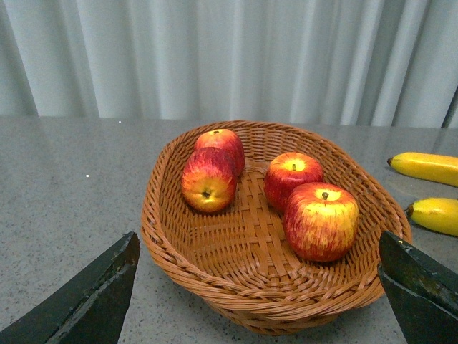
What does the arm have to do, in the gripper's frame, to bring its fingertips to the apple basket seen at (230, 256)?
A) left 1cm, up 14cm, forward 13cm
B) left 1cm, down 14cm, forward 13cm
B

